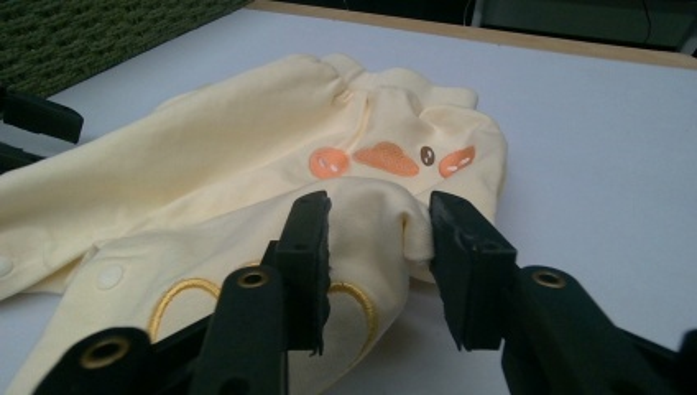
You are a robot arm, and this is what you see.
(1) how much further back is pixel (423, 71) compared to pixel (97, 124)
Solution: 50 millimeters
(2) Report the depth value at pixel (470, 364).
Solution: 151 millimeters
(3) I need to know which is nearer the camera, pixel (32, 213) or pixel (309, 267).
Solution: Pixel (309, 267)
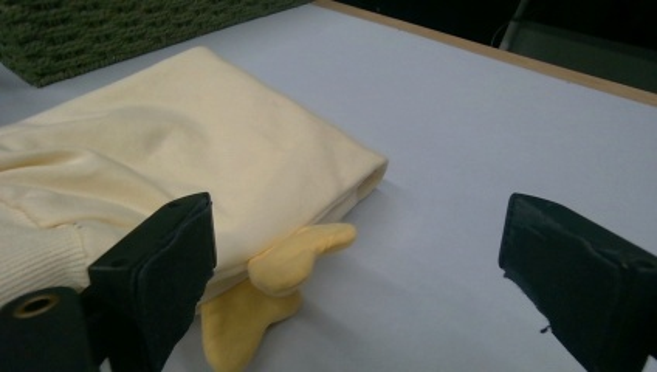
(4) how much further back is pixel (591, 158) compared to pixel (296, 104)
Solution: 51 millimeters
(5) Report the depth value at pixel (293, 247).
Solution: 119 millimeters
(6) I need to know which is nearer the camera, pixel (378, 82) or pixel (180, 70).
Solution: Pixel (180, 70)
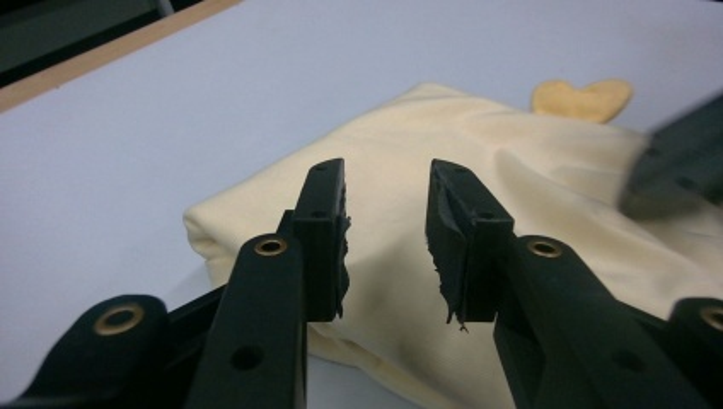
(7) how much further back is pixel (549, 26) compared to pixel (121, 312)
Solution: 270 millimeters
(8) Report the depth value at pixel (393, 118).
Solution: 196 millimeters
(9) I need to know which is nearer the camera, pixel (278, 287) or pixel (96, 224).
Solution: Pixel (278, 287)
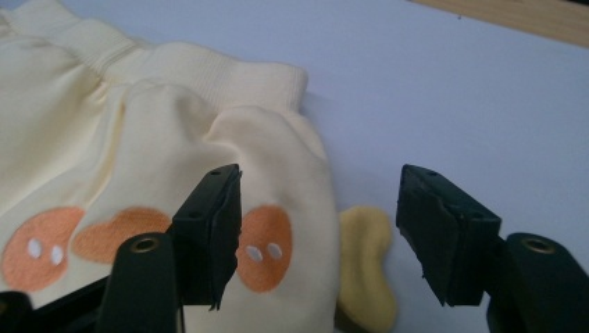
(10) Report the depth value at pixel (404, 138).
Solution: 158 millimeters
(11) I need to know which is nearer the camera, pixel (163, 219) or pixel (454, 96).
Solution: Pixel (163, 219)
